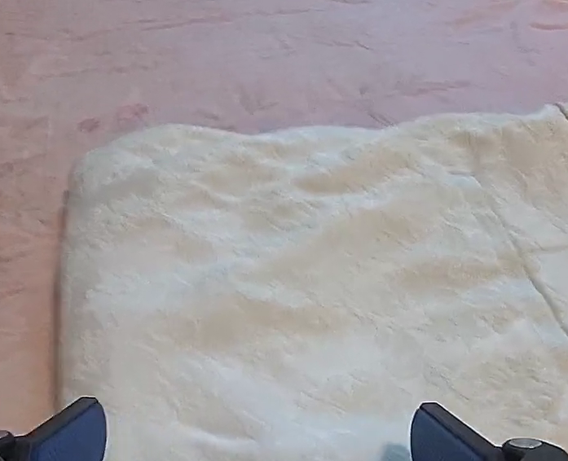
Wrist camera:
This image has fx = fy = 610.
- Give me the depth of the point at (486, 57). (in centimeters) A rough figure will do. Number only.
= 45
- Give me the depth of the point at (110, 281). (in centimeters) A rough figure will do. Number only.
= 20
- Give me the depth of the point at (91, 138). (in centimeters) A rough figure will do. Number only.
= 33
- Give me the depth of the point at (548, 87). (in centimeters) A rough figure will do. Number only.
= 42
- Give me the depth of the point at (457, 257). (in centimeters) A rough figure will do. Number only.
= 22
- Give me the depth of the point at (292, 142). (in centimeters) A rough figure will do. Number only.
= 27
